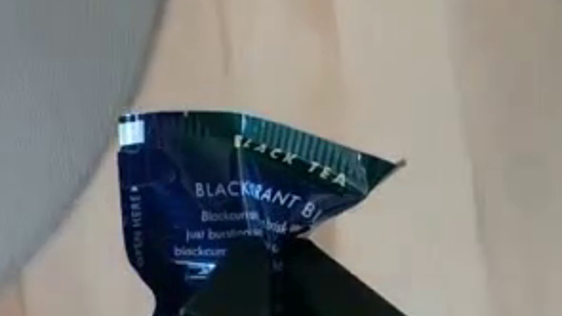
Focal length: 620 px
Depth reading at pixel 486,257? The camera depth at pixel 486,257 is 21.8 centimeters.
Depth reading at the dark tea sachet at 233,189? The camera depth at the dark tea sachet at 233,189 is 9.8 centimeters.
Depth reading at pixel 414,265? The camera depth at pixel 414,265 is 21.4 centimeters.
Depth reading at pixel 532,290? The camera depth at pixel 532,290 is 22.0 centimeters.
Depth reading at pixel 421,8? The camera depth at pixel 421,8 is 22.4 centimeters.
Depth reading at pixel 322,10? The camera depth at pixel 322,10 is 21.8 centimeters.
